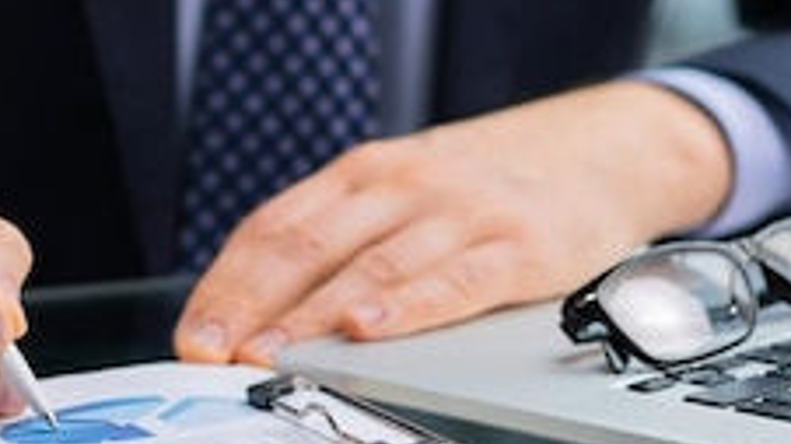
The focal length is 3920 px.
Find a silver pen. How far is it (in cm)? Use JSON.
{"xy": [12, 351], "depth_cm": 100.9}
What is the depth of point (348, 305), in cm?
112.0
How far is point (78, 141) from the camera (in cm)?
143.2
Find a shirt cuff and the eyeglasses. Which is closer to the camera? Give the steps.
Shirt cuff: at (750, 152), depth: about 128.4 cm
Eyeglasses: at (726, 291), depth: about 107.4 cm
Comparison: 107.4 < 128.4
Answer: eyeglasses
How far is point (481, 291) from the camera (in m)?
1.14
